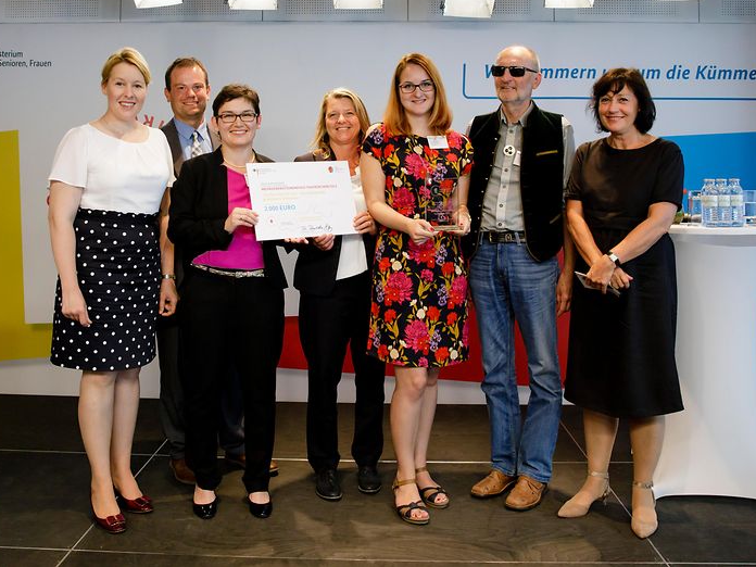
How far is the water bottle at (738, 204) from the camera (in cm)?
295.3
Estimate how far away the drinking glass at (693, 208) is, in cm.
326.0
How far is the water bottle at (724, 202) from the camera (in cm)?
295.7
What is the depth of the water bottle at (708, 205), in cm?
297.9
